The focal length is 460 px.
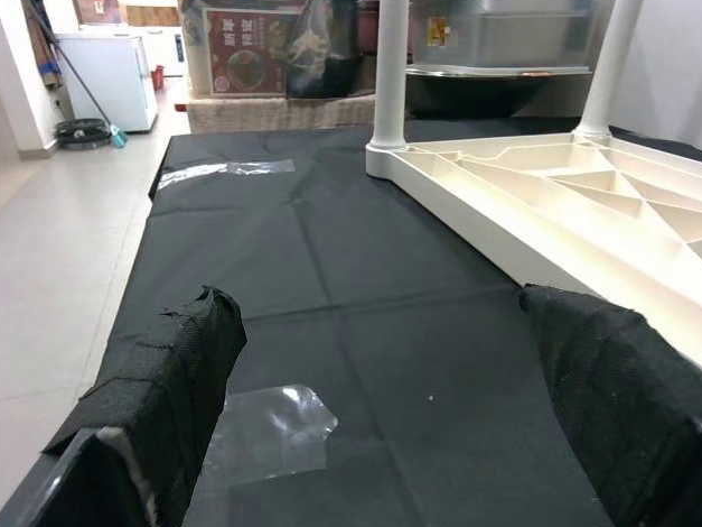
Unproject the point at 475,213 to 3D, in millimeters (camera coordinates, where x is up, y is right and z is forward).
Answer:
(44, 111, 404)

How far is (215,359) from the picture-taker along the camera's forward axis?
0.09 metres

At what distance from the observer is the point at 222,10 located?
1.07 metres

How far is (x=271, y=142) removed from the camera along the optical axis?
735 mm

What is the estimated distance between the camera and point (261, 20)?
43.17 inches

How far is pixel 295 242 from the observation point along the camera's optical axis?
0.42 m

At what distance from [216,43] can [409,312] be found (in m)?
1.02

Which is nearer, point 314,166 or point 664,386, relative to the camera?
point 664,386

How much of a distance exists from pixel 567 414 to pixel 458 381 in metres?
0.18

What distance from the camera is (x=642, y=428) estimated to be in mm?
66

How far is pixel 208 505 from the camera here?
198 mm

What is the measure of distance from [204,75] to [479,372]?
1.10 metres

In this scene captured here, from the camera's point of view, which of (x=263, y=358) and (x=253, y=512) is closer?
(x=253, y=512)

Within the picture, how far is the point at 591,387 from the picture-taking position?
0.08 meters

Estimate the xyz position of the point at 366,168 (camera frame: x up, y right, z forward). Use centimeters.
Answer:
(12.2, 2.1, 59.3)

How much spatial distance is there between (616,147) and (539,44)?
13.18 inches

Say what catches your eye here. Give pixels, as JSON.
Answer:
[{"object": "clear plastic bag", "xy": [272, 424]}]
